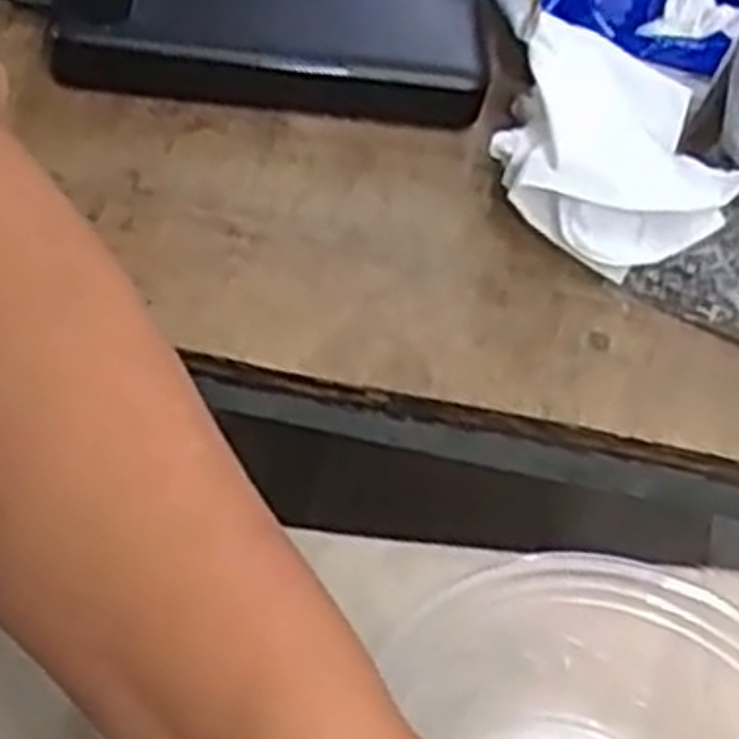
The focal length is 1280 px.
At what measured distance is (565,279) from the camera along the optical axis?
0.436m

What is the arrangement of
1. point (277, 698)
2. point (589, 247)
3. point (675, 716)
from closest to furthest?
point (277, 698) → point (675, 716) → point (589, 247)

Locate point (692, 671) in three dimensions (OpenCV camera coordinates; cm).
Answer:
(9.5, 8.9, 38.3)

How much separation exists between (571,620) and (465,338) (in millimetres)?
94

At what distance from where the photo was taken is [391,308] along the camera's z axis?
41.7 cm

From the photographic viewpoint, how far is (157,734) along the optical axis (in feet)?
0.832

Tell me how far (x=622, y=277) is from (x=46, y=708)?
0.751 feet

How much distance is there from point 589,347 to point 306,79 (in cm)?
13.6

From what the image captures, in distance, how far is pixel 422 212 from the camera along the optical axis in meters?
0.446

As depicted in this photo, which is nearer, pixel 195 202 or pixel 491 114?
pixel 195 202

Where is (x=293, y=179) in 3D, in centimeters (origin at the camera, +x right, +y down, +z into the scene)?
(-2.7, -6.7, 44.6)

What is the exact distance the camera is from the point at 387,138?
0.465 metres

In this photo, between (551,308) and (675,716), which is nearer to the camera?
(675,716)

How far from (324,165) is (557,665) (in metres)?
0.189

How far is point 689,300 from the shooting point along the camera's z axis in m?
0.431

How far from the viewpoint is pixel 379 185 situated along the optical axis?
1.480 feet

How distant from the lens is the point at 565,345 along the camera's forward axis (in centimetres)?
42.3

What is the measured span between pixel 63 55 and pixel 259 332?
0.132m

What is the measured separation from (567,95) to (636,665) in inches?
7.64

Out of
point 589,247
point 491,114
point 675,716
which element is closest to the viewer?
point 675,716

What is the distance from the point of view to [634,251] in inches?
16.67

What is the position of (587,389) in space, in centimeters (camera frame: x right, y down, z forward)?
(6.9, 0.6, 41.1)
